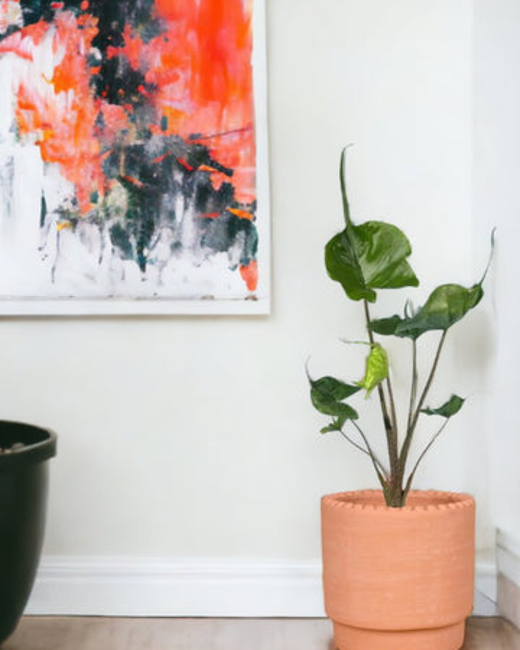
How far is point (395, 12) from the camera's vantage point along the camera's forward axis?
7.04 ft

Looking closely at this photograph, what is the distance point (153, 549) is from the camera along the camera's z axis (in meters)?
2.18

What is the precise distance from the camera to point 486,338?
6.93 feet

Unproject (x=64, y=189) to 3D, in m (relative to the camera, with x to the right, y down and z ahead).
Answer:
(-0.40, -0.28, 2.16)

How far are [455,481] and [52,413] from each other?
0.86 m

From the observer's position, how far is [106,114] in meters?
2.15

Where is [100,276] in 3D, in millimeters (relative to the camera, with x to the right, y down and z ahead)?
(-330, -100, 2156)

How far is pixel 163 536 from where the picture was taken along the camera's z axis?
2.18 m

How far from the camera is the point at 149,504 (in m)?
2.18

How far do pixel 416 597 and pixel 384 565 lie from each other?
0.08 metres

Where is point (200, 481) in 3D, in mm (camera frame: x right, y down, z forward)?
(-125, 328, 2176)

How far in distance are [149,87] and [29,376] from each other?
65cm

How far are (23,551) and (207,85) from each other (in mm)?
989

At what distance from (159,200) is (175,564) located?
754 millimetres

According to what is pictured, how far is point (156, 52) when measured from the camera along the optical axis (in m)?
2.14

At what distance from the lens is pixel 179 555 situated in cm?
217

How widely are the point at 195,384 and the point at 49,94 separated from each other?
2.20 ft

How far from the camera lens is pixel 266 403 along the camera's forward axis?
2.17 m
